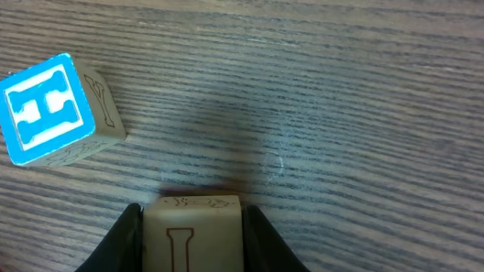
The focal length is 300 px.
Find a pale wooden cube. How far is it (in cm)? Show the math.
Location: (192, 225)
Edge pixels: (143, 237), (242, 237)
Span in the image = 242 - 143 = 99 px
Real span ≈ 2.7 cm
Depth = focal length · real span / span in the image = 300 · 2.7 / 99 = 8.2 cm
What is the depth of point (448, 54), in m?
0.119
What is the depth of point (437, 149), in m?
0.113
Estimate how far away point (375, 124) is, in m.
0.117
